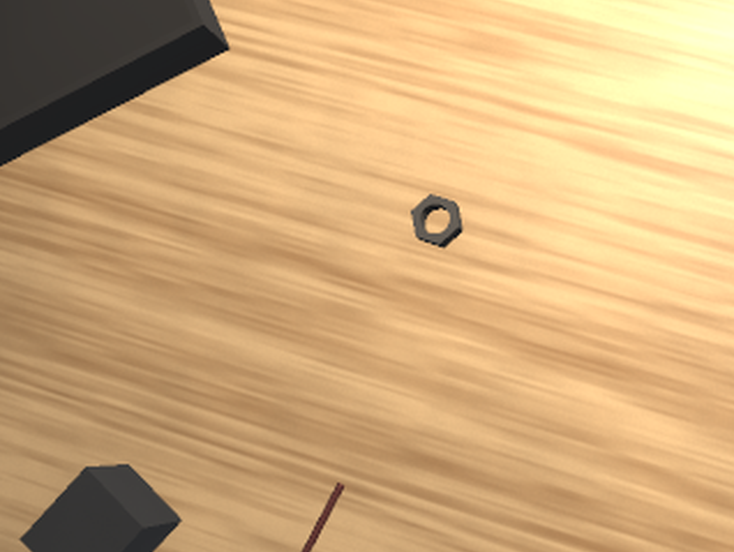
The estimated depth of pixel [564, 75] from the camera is 0.35 m.
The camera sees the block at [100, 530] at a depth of 0.34 m.
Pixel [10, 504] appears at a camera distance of 0.38 m.
